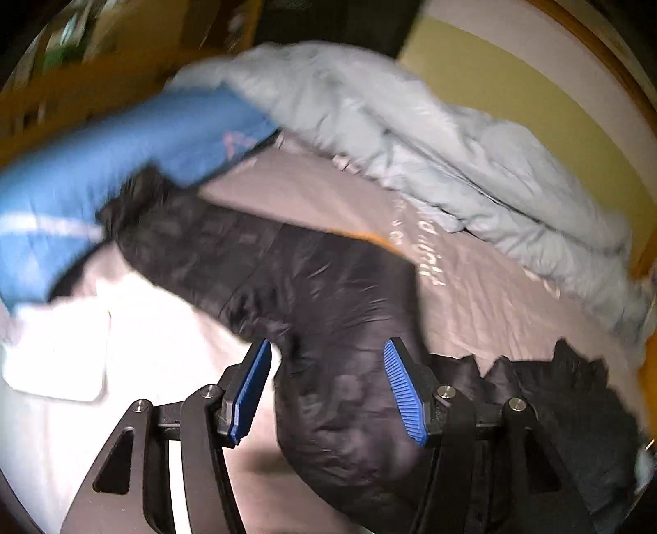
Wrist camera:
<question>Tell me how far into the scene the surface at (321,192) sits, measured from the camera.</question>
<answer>15.7 in.</answer>
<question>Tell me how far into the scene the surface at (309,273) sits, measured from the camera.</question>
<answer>8.1 in.</answer>
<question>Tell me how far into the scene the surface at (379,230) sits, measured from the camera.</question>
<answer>13.9 in.</answer>
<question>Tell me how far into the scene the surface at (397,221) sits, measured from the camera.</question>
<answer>15.2 in.</answer>
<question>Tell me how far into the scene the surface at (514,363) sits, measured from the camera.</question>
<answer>8.7 in.</answer>
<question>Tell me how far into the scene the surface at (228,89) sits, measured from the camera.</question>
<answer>15.3 in.</answer>
